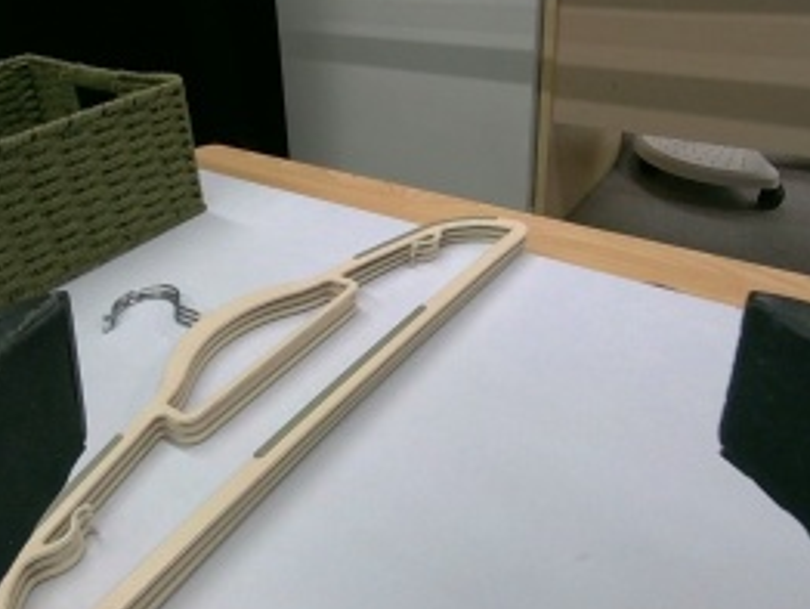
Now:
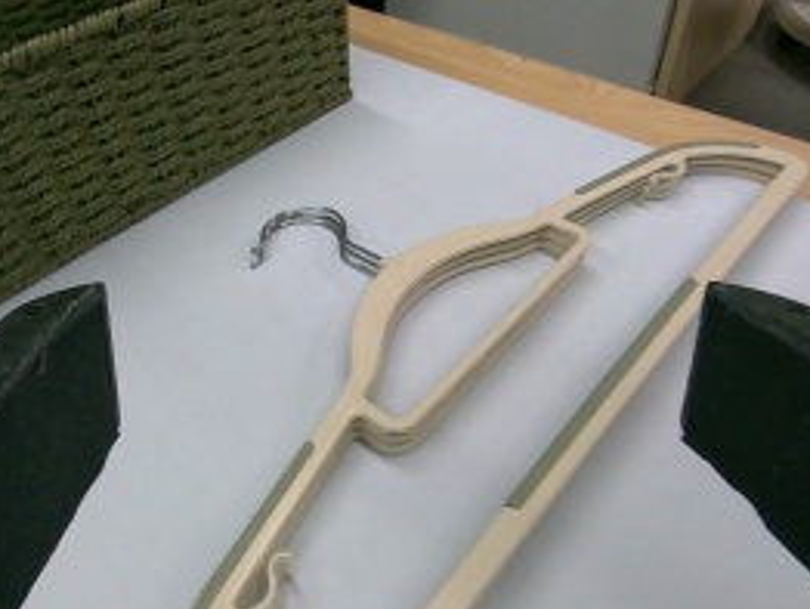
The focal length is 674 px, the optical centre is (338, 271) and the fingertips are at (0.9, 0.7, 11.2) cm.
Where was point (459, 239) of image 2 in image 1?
[261, 295]
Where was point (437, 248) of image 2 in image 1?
[243, 302]
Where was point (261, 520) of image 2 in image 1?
[74, 486]
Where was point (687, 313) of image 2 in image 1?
[421, 331]
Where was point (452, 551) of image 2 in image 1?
[217, 498]
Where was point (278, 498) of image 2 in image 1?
[90, 471]
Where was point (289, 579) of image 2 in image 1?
[94, 532]
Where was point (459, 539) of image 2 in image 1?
[223, 489]
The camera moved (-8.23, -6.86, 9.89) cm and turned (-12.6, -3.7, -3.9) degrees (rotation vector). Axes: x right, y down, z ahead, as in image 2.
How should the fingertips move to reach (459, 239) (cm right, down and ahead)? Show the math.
In image 1: (261, 295)
Lens distortion: small
With the camera's turn undone = (261, 295) rotated by (12.6, 3.7, 3.9) degrees = (308, 142)
Disparity in x = 308 - 459 = -151 px
Pixels from centre = 308 - 338 = -30 px
Depth = (focal length * move right - pixels from centre * move ahead) / disparity = (674 * (-8.23) - (-30) * 9.89) / (-151) = (-5547.02 - (-296.7)) / (-151) = -5250.32 / (-151) = 34.8 cm
Right of the camera = (x - centre x) * depth / focal length = (459 - 338) * 34.8 / 674 = 6.2 cm
Down from the camera = (y - centre y) * depth / focal length = (239 - 271) * 34.8 / 674 = -1.7 cm
From the fingertips = (right, down, depth) - fingertips = (6.2, -1.7, 34.8) - (0.9, 0.7, 11.2) = (5.3, -2.4, 23.6) cm
Would the fingertips close on that exact spot? no
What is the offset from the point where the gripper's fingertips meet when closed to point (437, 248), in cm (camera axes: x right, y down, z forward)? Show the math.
In image 1: (243, 302)
Lens distortion: small
With the camera's turn undone = (243, 302) rotated by (12.6, 3.7, 3.9) degrees = (289, 148)
Disparity in x = 289 - 437 = -148 px
Pixels from centre = 289 - 338 = -49 px
Depth = (focal length * move right - pixels from centre * move ahead) / disparity = (674 * (-8.23) - (-49) * 9.89) / (-148) = (-5547.02 - (-484.61)) / (-148) = -5062.41 / (-148) = 34.2 cm
Right of the camera = (x - centre x) * depth / focal length = (437 - 338) * 34.2 / 674 = 5.0 cm
Down from the camera = (y - centre y) * depth / focal length = (248 - 271) * 34.2 / 674 = -1.2 cm
From the fingertips = (right, down, depth) - fingertips = (5.0, -1.2, 34.2) - (0.9, 0.7, 11.2) = (4.1, -1.9, 23.0) cm
Would the fingertips close on that exact spot? no
